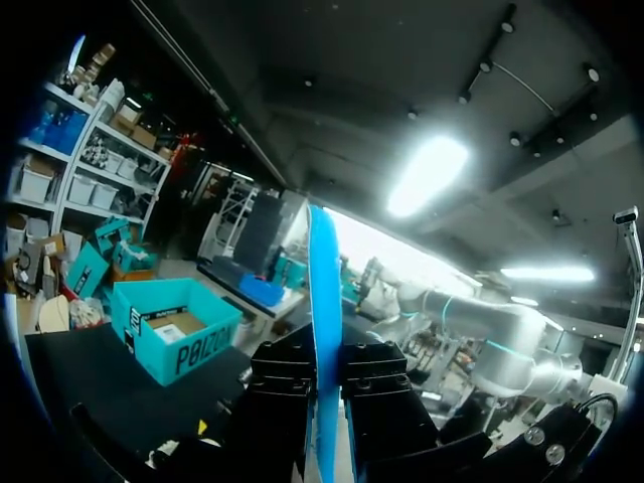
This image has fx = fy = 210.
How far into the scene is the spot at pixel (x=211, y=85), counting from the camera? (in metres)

about 2.210 metres

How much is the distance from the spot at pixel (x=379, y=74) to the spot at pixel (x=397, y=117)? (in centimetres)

about 66.1 centimetres

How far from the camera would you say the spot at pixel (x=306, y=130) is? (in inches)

about 150.8 inches

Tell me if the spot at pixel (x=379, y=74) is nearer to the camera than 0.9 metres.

nope

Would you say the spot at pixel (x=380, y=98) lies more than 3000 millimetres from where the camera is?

nope

